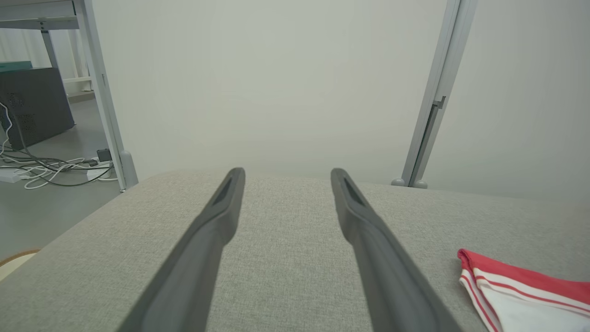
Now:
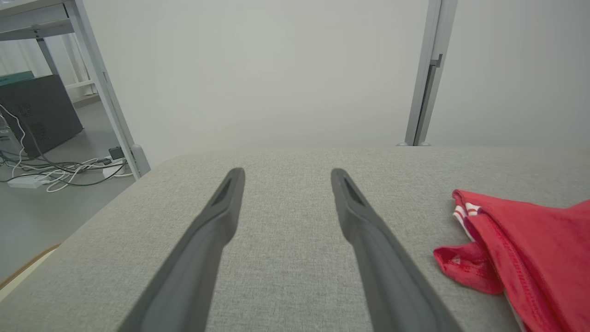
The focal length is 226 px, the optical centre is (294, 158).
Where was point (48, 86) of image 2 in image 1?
[45, 78]
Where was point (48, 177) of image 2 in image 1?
[28, 172]
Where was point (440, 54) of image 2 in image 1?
[444, 96]
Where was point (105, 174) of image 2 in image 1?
[89, 176]
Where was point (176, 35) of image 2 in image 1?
[182, 47]
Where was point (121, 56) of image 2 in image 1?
[123, 60]
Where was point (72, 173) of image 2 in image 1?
[54, 171]
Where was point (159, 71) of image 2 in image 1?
[160, 80]
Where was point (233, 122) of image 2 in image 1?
[230, 139]
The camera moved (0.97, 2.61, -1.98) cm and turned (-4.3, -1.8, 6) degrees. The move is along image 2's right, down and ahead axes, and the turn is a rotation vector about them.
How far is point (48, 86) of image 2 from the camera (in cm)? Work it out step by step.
In image 1: (45, 78)
Lens distortion: too large to triangulate
Depth by eye ≈ 134.4 cm
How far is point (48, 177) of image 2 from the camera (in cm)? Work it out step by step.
In image 1: (28, 172)
Lens distortion: too large to triangulate
Depth by eye ≈ 120.4 cm
